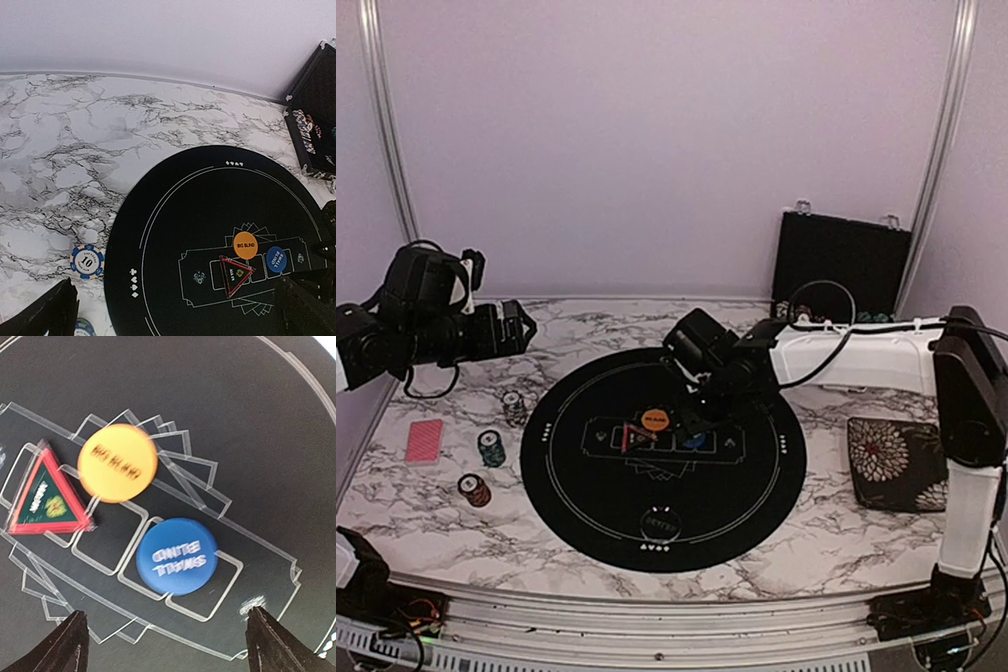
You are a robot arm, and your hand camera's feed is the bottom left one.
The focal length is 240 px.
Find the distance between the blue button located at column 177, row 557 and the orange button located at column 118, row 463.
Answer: 70 millimeters.
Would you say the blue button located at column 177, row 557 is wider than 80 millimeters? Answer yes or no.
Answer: No.
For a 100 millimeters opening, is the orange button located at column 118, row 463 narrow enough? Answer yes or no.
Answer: Yes.
